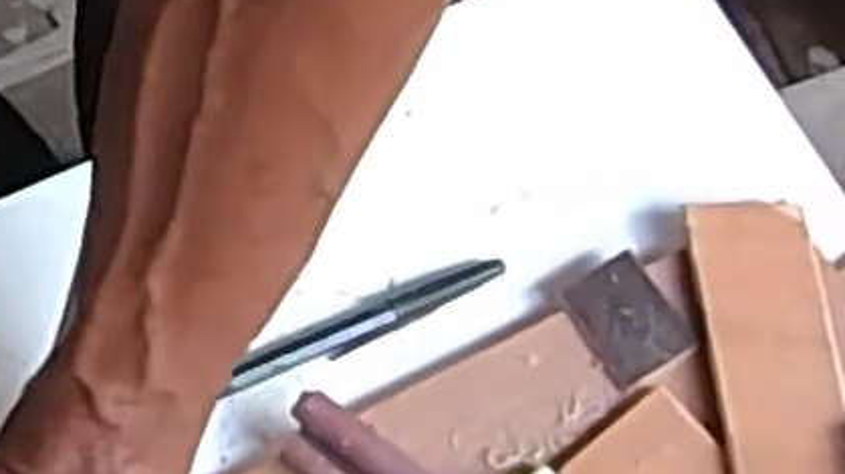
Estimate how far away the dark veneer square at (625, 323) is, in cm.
49.7
